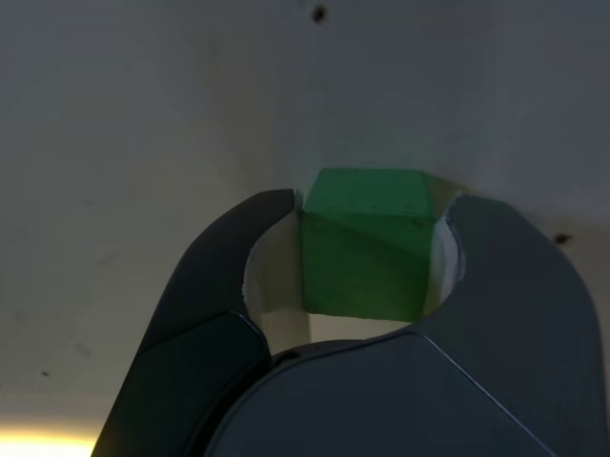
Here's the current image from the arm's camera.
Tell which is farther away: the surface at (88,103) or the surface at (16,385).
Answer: surface at (16,385)
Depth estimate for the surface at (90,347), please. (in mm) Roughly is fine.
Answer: 222
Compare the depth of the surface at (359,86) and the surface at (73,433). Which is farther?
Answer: surface at (73,433)
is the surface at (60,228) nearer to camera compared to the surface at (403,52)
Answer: Nope
